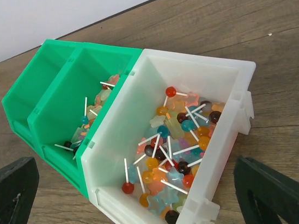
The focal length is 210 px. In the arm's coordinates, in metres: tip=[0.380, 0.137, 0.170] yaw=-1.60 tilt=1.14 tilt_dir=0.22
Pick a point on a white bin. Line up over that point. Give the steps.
White bin: pixel (122, 126)
Spot straight below the gripper: (188, 199)
Gap right in the image ≈ -0.067 m
Gap up in the image ≈ 0.081 m
Image right, in the arm's axes = (cos(yaw), sin(yaw)) = (cos(-1.60), sin(-1.60)) = (-0.029, -1.000)
Image up, in the arm's axes = (-sin(yaw), cos(yaw)) = (1.000, -0.029)
Move = gap right × image right + gap up × image up = -0.067 × (-0.029, -1.000) + 0.081 × (1.000, -0.029) = (0.083, 0.065) m
Goal = tip + move = (0.380, 0.137) + (0.083, 0.065) = (0.463, 0.202) m
Length of the move = √(0.083² + 0.065²) = 0.105 m
Lined up before moving (within 0.02 m)? 0.105 ≥ 0.02, so no
